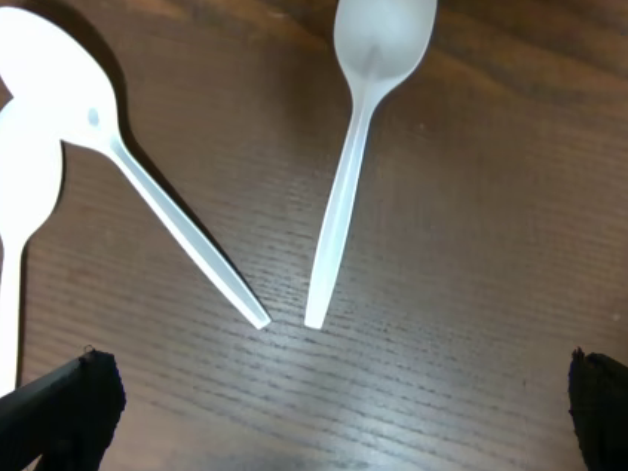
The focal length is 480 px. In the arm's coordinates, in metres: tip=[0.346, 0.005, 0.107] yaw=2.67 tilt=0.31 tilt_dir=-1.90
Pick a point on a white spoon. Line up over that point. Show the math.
White spoon: at (20, 168)
Going straight down, the gripper lands at: (349, 245)
Offset right in the picture ≈ -0.147 m
Offset up in the picture ≈ 0.033 m
Picture right, in the arm's axes = (cos(yaw), sin(yaw)) = (cos(2.67), sin(2.67)) = (-0.891, 0.454)
Picture up, in the arm's axes = (-sin(yaw), cos(yaw)) = (-0.454, -0.891)
Move = offset right * picture right + offset up * picture up = -0.147 * (-0.891, 0.454) + 0.033 * (-0.454, -0.891) = (0.116, -0.096) m
Target = tip + move = (0.346, 0.005) + (0.116, -0.096) = (0.462, -0.091) m
Distance to move = sqrt(0.116^2 + (-0.096)^2) = 0.151 m
Lined up before the move (within 0.02 m)? 0.151 >= 0.02, so no
